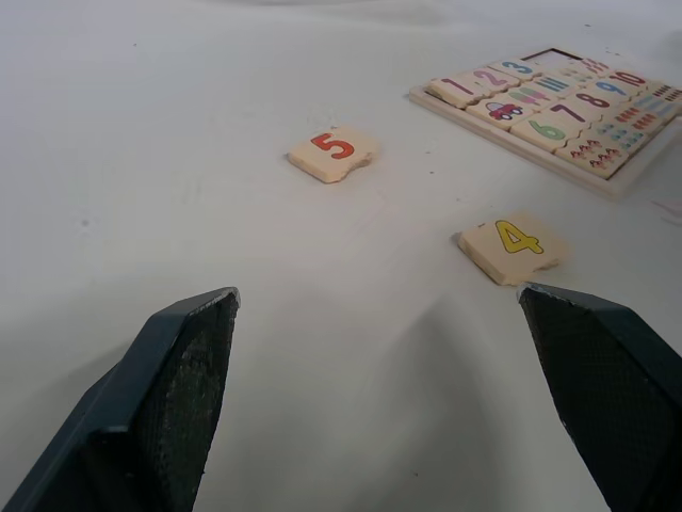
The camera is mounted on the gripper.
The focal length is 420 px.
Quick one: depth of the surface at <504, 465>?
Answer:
Roughly 99 mm.
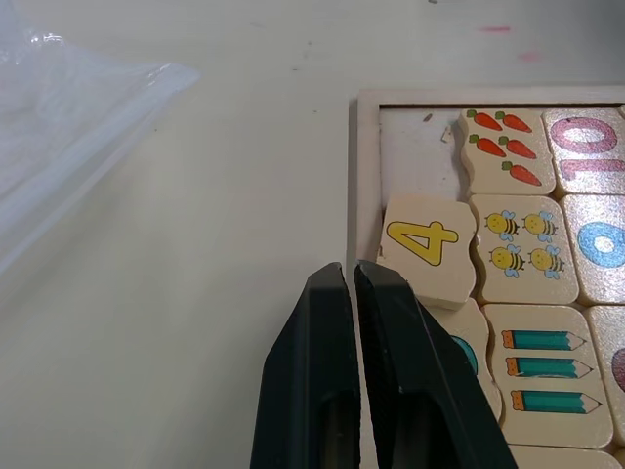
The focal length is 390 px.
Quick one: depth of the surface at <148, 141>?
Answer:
Roughly 153 mm.
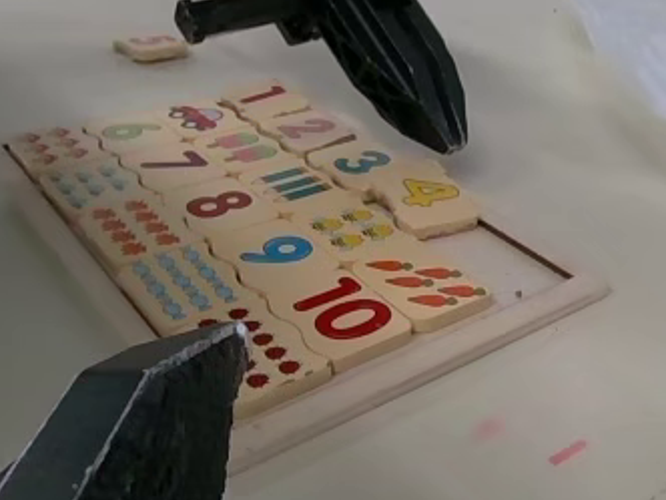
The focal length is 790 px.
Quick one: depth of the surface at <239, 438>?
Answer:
Roughly 180 mm.
